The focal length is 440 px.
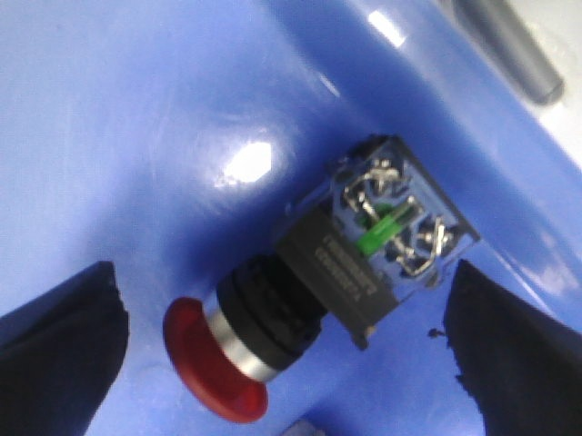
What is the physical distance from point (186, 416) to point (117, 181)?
8.0 centimetres

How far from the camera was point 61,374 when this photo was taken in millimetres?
74

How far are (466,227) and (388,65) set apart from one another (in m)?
0.042

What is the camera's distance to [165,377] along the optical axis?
0.477ft

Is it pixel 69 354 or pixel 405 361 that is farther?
pixel 405 361

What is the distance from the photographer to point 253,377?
0.356 feet

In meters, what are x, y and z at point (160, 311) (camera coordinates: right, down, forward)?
(-0.041, 0.036, 0.142)

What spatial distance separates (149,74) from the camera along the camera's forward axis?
0.421 feet

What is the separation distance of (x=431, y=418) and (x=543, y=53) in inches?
4.49

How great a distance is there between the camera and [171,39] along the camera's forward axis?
0.126 metres

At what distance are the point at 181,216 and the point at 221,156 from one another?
0.022 metres

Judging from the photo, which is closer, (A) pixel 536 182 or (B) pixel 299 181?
(A) pixel 536 182

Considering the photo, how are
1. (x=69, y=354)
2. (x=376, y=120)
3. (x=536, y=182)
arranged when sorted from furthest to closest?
(x=376, y=120) > (x=536, y=182) > (x=69, y=354)

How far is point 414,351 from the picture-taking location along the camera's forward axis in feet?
0.461

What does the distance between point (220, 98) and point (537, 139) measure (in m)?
0.082

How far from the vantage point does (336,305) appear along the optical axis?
10.6cm

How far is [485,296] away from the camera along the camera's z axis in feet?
0.283

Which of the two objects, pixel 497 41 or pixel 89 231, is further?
pixel 89 231

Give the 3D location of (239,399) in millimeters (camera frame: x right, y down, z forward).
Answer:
(-12, 48, 108)

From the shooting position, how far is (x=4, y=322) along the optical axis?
7.1 centimetres

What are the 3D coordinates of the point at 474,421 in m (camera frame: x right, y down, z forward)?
(0.059, 0.072, 0.144)

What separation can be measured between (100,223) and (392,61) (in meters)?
0.097

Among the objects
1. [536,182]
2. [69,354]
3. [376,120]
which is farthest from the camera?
[376,120]
